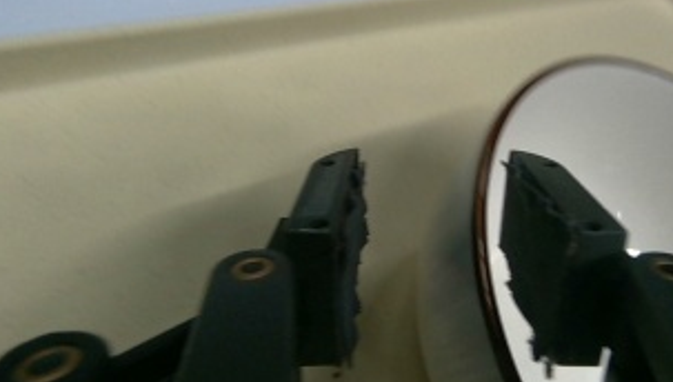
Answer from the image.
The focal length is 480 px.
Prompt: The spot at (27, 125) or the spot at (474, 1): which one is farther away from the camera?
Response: spot at (474, 1)

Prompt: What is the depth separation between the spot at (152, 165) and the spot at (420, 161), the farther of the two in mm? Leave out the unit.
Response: 27

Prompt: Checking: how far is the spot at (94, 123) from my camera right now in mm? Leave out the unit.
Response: 136

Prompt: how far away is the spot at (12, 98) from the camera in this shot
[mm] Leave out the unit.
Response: 133

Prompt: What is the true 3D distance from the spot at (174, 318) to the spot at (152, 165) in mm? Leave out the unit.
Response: 42

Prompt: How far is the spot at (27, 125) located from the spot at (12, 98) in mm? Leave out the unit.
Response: 9

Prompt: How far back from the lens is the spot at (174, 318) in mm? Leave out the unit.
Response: 121

